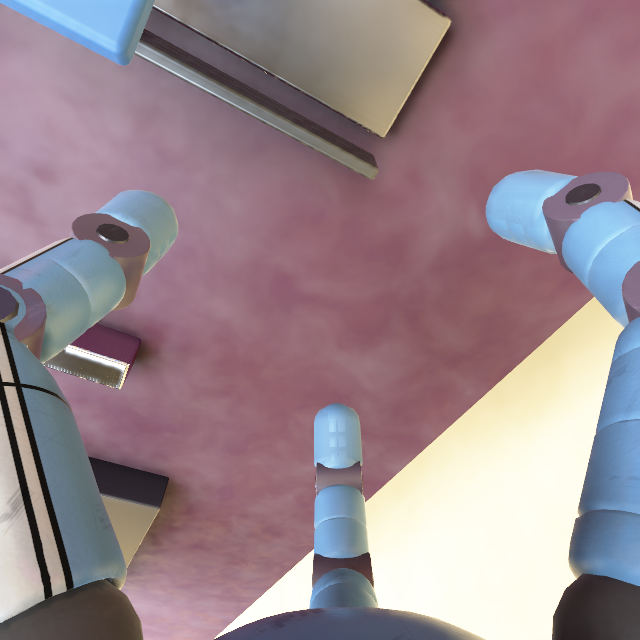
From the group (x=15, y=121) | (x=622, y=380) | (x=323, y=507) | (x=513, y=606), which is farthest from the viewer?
(x=513, y=606)

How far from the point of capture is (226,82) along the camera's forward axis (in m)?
0.165

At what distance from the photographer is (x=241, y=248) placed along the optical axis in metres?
0.243

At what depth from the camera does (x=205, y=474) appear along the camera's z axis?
383mm

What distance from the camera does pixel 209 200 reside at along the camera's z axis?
22.6cm

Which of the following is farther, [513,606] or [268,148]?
[513,606]

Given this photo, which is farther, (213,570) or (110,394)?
(213,570)

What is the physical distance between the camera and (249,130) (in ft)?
0.671

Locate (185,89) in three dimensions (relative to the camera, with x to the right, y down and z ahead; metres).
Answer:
(-0.061, -0.104, 0.194)

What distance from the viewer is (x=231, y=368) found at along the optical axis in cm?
30.2

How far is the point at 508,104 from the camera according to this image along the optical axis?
0.198 metres

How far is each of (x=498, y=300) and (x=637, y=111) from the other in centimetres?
11.4

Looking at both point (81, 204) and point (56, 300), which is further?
point (81, 204)

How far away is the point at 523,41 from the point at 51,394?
0.710 feet

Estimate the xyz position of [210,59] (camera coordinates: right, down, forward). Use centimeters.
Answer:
(-4.8, -11.3, 18.7)

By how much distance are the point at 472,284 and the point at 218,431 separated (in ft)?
0.733

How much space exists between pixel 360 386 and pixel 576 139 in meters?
0.196

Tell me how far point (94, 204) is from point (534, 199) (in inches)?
8.44

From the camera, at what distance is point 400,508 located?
724 millimetres

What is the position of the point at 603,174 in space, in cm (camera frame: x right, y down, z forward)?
(6.1, -3.1, 9.2)

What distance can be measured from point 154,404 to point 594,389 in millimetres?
463

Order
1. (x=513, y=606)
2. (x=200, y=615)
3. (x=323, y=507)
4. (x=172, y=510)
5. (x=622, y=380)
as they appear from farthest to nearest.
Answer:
(x=200, y=615)
(x=513, y=606)
(x=172, y=510)
(x=323, y=507)
(x=622, y=380)

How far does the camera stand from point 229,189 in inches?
8.75
